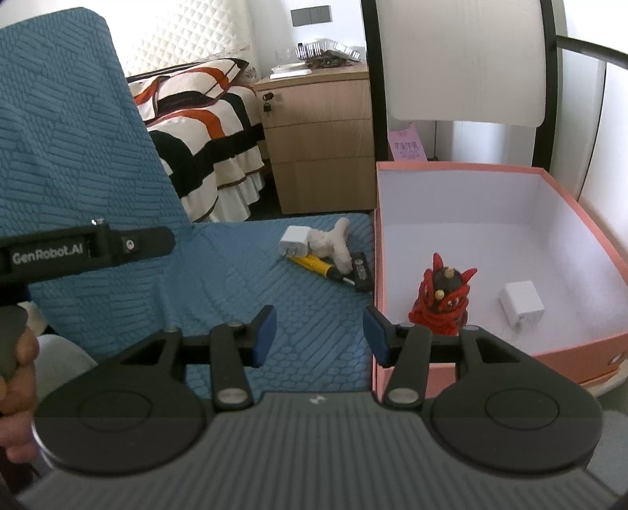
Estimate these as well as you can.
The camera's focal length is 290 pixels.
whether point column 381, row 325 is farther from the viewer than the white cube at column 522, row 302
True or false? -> False
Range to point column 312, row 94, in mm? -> Depth: 877 mm.
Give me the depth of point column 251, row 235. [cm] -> That's 52.5 cm.
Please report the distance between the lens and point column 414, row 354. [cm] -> Roughly 7.5 cm from the viewpoint.
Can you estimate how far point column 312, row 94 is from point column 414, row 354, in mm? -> About 968 mm.
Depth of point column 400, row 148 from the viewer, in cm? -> 122.8 cm or so.
